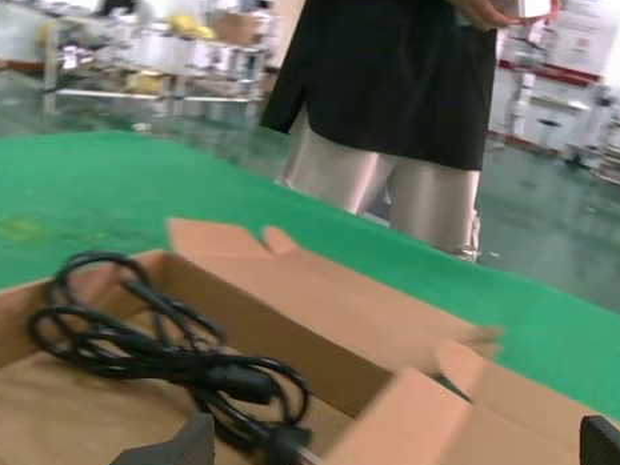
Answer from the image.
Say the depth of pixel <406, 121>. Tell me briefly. Pixel <406, 121> is at a depth of 0.86 meters.
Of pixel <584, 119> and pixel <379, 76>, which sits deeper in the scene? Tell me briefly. Comparing pixel <379, 76> and pixel <584, 119>, the more distant object is pixel <584, 119>.
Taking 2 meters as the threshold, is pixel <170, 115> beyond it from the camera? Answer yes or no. Yes.
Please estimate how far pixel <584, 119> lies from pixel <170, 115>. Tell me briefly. The 3D distance between pixel <584, 119> and pixel <170, 115> comes to 4.34 meters.
